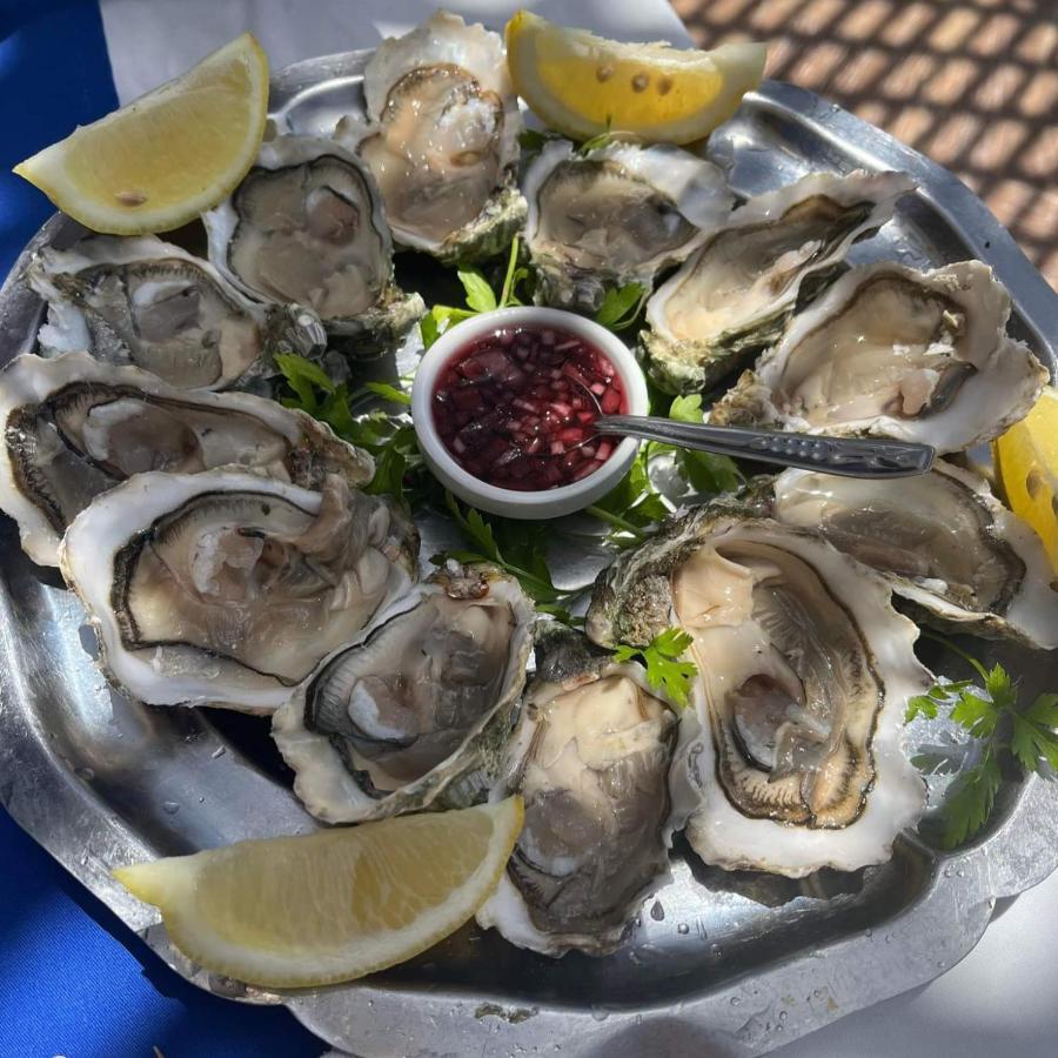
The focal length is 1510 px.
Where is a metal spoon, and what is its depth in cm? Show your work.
Position in the image: (781, 446)
Edges: (593, 424), (931, 464)
Apparent span = √((931 − 593)² + (464 − 424)²) = 340 px
True span ≈ 7.6 cm
Depth = focal length × true span / apparent span = 1510 × 7.6 / 340 = 33.8 cm
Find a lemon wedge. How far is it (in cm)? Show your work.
Position in the image: (329, 896)
Edges: (167, 924), (506, 861)
Apparent span = √((506 − 167)² + (924 − 861)²) = 345 px
True span ≈ 7.1 cm
Depth = focal length × true span / apparent span = 1510 × 7.1 / 345 = 31.1 cm
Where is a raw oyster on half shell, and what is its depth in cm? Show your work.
Position in the image: (777, 691)
Edges: (696, 511), (862, 864)
Apparent span = √((862 − 696)² + (864 − 511)²) = 390 px
True span ≈ 8.8 cm
Depth = focal length × true span / apparent span = 1510 × 8.8 / 390 = 34.1 cm
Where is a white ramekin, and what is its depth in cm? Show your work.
Position in the image: (513, 496)
Edges: (412, 407), (644, 414)
Apparent span = √((644 − 412)² + (414 − 407)²) = 232 px
True span ≈ 5.5 cm
Depth = focal length × true span / apparent span = 1510 × 5.5 / 232 = 35.8 cm
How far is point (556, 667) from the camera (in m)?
0.343
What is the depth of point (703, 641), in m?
0.352
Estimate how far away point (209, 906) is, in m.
0.309
